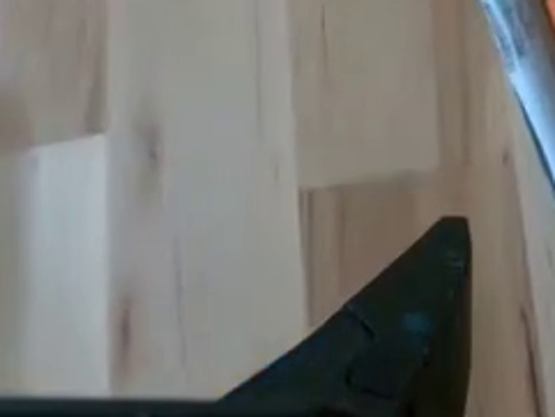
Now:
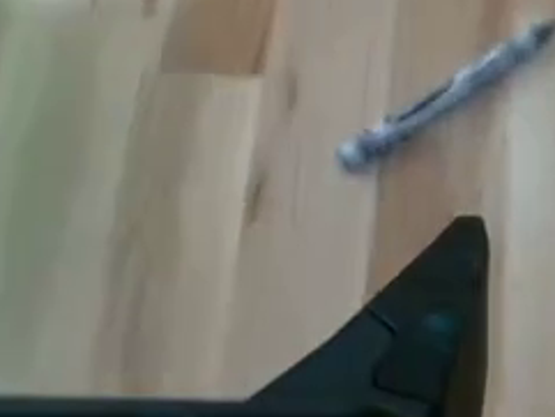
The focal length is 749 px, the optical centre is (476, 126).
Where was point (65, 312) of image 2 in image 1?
out of view
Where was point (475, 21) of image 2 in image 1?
out of view
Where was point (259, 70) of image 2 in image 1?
[98, 125]
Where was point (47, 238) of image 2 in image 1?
out of view
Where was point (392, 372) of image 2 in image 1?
on the gripper
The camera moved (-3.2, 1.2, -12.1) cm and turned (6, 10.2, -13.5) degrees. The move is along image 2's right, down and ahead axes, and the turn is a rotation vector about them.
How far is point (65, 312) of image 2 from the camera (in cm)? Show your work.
Same point in image 1: out of view, so can't triangulate
Depth by eye ≈ 23.9 cm
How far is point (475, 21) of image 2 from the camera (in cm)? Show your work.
Same point in image 1: out of view, so can't triangulate
Depth by eye ≈ 27.4 cm
